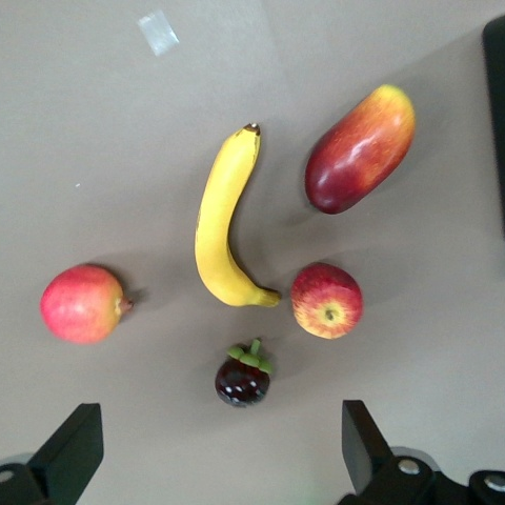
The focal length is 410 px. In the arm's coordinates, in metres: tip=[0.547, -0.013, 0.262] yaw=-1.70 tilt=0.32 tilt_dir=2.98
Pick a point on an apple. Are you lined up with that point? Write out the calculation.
Apple: pixel (325, 300)
Going straight down, the gripper lands at: (242, 211)
Gap right in the image ≈ 0.079 m
Gap up in the image ≈ -0.071 m
Image right, in the arm's axes = (cos(yaw), sin(yaw)) = (cos(-1.70), sin(-1.70)) = (-0.129, -0.992)
Image up, in the arm's axes = (-sin(yaw), cos(yaw)) = (0.992, -0.129)
Move = gap right × image right + gap up × image up = 0.079 × (-0.129, -0.992) + (-0.071) × (0.992, -0.129) = (-0.081, -0.069) m
Target = tip + move = (0.547, -0.013) + (-0.081, -0.069) = (0.466, -0.082) m
Length of the move = √((-0.081)² + (-0.069)²) = 0.106 m
Lined up (within 0.02 m)? 0.106 ≥ 0.02, so no
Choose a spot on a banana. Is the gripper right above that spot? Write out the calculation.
Banana: pixel (223, 221)
Going straight down, the gripper lands at: (242, 211)
Gap right in the image ≈ -0.017 m
Gap up in the image ≈ 0.000 m
Image right, in the arm's axes = (cos(yaw), sin(yaw)) = (cos(-1.70), sin(-1.70)) = (-0.129, -0.992)
Image up, in the arm's axes = (-sin(yaw), cos(yaw)) = (0.992, -0.129)
Move = gap right × image right + gap up × image up = -0.017 × (-0.129, -0.992) + 0.000 × (0.992, -0.129) = (0.002, 0.017) m
Target = tip + move = (0.547, -0.013) + (0.002, 0.017) = (0.549, 0.004) m
Length of the move = √(0.002² + 0.017²) = 0.017 m
Lined up (within 0.02 m)? 0.017 < 0.02, so yes
